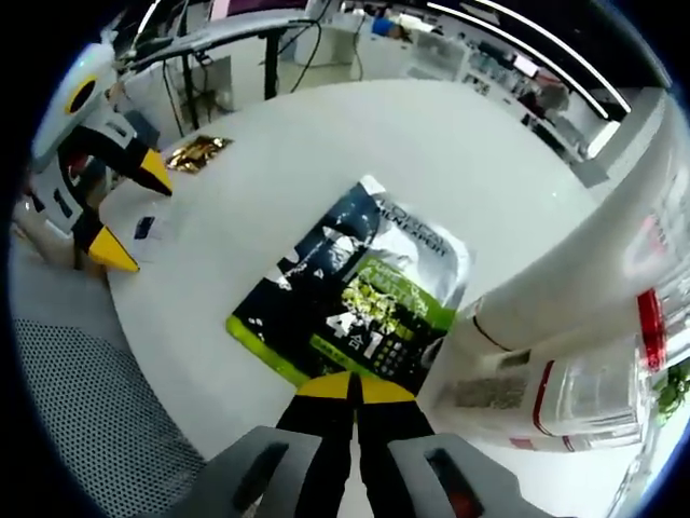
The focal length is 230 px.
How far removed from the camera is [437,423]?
0.376 feet

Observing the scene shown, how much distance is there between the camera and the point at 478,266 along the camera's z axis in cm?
18.0

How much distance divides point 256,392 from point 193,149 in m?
0.25

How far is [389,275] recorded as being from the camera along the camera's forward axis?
15.1cm

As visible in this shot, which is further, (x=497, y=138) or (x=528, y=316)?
(x=497, y=138)

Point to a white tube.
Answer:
(582,270)

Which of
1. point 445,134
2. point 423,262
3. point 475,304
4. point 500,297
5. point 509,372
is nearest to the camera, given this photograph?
point 509,372

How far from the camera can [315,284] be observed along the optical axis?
0.14 m

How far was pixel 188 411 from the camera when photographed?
0.289 ft

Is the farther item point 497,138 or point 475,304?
point 497,138

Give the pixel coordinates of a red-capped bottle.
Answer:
(604, 281)

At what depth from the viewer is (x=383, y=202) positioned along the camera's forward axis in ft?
0.59

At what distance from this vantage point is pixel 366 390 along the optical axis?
87 mm

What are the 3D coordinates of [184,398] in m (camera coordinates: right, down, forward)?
(-0.105, 0.078, 0.091)

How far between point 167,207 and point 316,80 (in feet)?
9.60

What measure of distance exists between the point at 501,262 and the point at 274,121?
0.30 metres

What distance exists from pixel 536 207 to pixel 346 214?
30.8 cm

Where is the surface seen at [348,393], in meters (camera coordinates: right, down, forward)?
(-0.004, 0.050, 0.083)

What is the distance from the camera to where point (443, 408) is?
109mm
